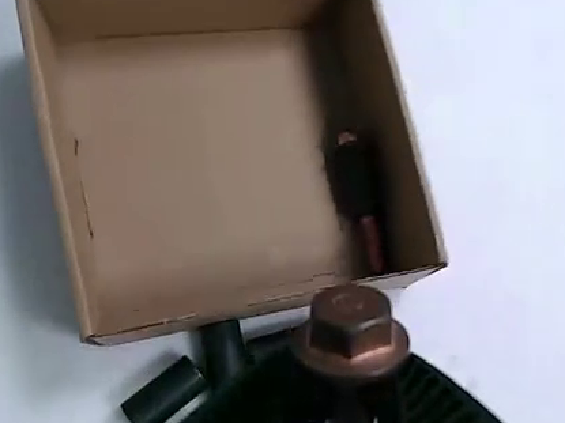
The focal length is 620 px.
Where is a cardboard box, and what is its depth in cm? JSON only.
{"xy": [195, 85], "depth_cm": 30.3}
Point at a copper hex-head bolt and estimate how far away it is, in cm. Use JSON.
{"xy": [353, 343], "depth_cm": 11.3}
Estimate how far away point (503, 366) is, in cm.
32.4
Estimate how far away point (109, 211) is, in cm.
28.2
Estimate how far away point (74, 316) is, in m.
0.274
